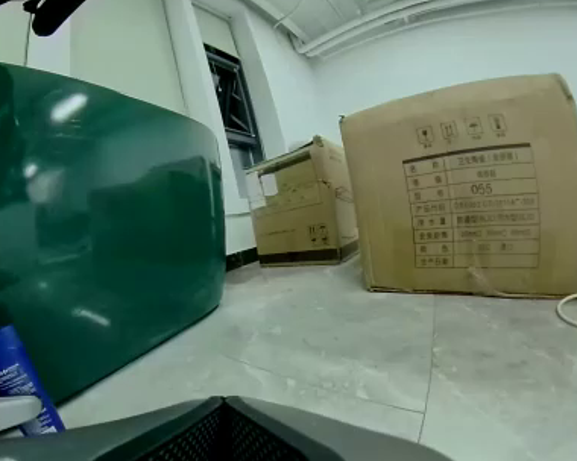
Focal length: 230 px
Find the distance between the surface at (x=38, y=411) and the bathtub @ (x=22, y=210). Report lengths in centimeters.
26.1 centimeters

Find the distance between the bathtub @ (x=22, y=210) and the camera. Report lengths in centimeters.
18.4 centimeters

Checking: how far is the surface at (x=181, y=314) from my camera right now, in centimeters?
45.4 centimeters

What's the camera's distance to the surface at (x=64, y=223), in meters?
0.239 meters

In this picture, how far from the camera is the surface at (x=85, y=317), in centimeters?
25.2 centimeters

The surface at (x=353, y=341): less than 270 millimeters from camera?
no

